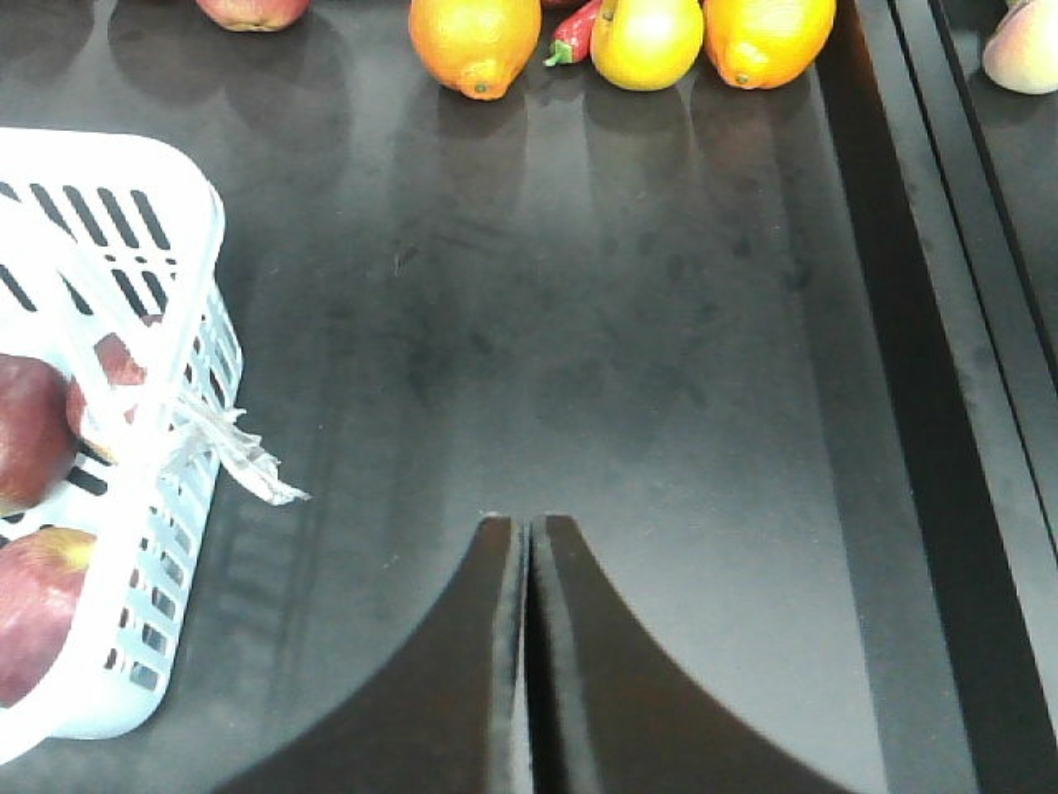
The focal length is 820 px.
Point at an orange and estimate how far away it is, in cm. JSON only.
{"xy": [475, 45], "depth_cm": 56.9}
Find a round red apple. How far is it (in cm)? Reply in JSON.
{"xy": [38, 445], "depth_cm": 42.2}
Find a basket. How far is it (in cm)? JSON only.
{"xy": [116, 235], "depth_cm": 42.5}
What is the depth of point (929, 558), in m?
0.463
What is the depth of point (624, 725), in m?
0.067
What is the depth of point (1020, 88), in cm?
62.3
